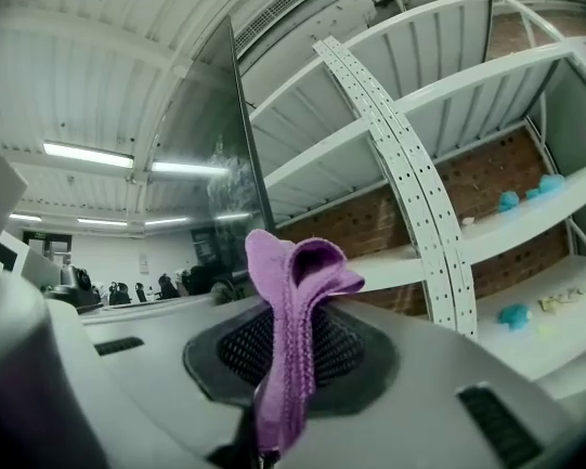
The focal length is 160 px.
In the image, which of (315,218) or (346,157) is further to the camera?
(315,218)

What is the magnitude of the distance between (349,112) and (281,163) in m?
0.64

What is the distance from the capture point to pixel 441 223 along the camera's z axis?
1.001 feet

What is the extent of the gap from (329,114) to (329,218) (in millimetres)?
720

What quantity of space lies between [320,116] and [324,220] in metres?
0.73

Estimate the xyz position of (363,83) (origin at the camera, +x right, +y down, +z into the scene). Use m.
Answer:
(0.238, -0.495, 0.382)

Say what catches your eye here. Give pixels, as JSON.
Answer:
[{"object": "purple cloth", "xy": [289, 344]}]

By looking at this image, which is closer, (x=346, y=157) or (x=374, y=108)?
(x=374, y=108)

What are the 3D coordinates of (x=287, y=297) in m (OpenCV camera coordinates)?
(-0.003, 0.037, 0.093)

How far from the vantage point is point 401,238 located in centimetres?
93.0

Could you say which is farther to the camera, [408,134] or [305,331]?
[408,134]

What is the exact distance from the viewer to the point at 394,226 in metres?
0.95

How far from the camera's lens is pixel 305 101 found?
2.211 feet

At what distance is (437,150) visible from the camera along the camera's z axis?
642 millimetres

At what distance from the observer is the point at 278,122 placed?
2.643 feet

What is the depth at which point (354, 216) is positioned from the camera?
1.10m

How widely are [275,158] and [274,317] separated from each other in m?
1.24

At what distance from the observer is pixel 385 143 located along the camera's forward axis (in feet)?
1.21
